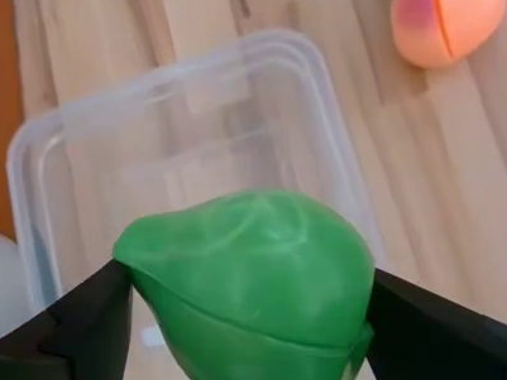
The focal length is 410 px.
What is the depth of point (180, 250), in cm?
8.6
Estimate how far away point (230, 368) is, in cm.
8.1
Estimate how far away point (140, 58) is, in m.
0.283
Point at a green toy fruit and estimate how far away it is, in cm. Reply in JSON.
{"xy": [250, 264], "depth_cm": 7.8}
